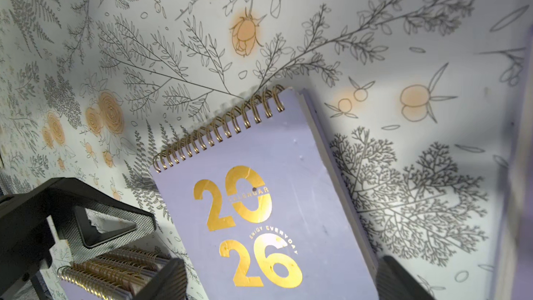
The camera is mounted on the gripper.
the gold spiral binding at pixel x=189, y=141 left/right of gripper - left
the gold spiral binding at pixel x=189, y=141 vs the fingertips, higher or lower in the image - higher
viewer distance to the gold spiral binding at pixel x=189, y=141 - 182 millimetres
